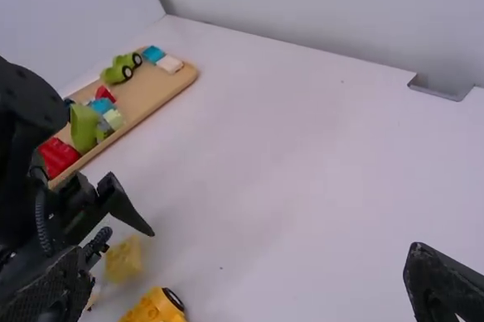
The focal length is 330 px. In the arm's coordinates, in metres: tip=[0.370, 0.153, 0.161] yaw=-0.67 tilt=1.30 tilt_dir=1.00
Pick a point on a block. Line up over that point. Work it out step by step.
Block: at (124, 260)
Spot straight below the gripper: below the picture
Gap right in the picture ≈ -0.200 m
Gap up in the picture ≈ 0.124 m
Picture right, in the arm's axes = (cos(yaw), sin(yaw)) = (cos(-0.67), sin(-0.67)) = (0.784, -0.621)
Picture up, in the arm's axes = (-sin(yaw), cos(yaw)) = (0.621, 0.784)
Move = gap right × picture right + gap up × picture up = -0.200 × (0.784, -0.621) + 0.124 × (0.621, 0.784) = (-0.080, 0.221) m
Target = tip + move = (0.370, 0.153) + (-0.080, 0.221) = (0.290, 0.374) m
Length of the move = √((-0.080)² + 0.221²) = 0.235 m
Lined up already (within 0.02 m)? 0.235 ≥ 0.02, so no
